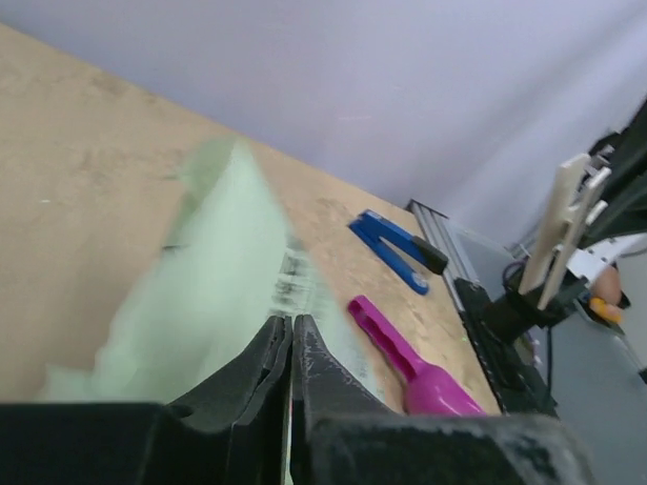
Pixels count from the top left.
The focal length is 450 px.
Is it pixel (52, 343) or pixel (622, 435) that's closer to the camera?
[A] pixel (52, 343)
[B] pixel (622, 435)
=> [A]
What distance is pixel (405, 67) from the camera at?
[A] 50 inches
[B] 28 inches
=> [B]
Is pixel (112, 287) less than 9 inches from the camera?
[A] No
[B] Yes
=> [A]
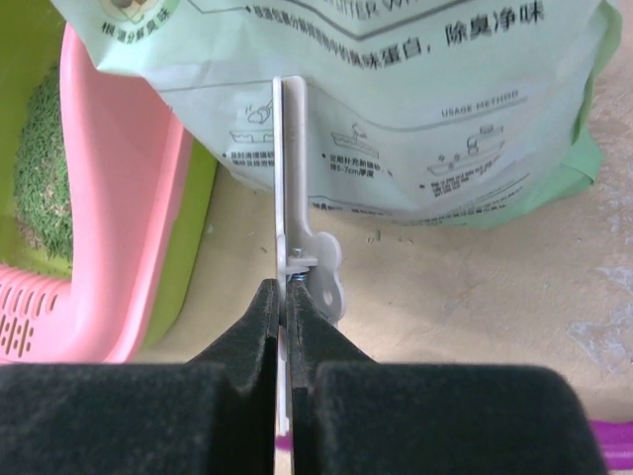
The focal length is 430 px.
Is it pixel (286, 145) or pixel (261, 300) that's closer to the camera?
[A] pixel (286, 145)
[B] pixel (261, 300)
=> [B]
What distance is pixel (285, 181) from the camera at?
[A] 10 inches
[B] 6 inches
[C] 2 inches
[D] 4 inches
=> [B]
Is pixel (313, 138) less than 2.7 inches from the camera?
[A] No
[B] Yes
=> [A]
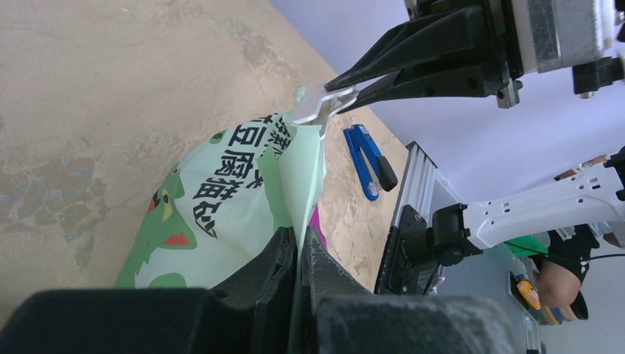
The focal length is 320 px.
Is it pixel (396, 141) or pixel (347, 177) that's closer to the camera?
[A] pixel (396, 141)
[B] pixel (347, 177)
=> [B]
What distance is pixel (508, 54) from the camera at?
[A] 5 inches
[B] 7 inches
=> [B]
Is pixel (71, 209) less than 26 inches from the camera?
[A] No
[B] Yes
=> [B]
